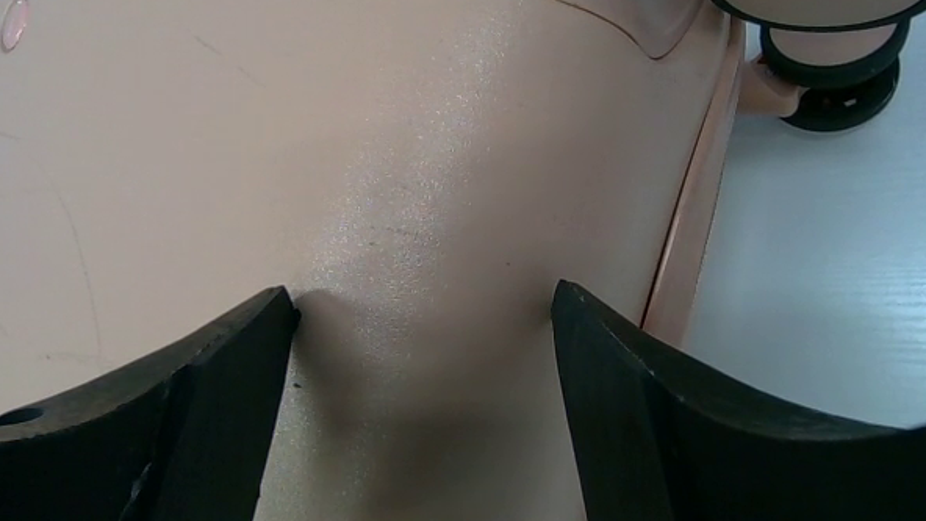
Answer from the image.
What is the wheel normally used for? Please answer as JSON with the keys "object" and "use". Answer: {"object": "wheel", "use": "letting the thing it is attached to roll along the floor"}
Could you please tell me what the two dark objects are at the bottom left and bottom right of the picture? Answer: They are the two black fingers of the gripper.
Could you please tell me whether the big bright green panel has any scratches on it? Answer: The big panel is actually pinkish-beige rather than bright green, and it does have a few faint scratches.
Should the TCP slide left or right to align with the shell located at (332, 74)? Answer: left
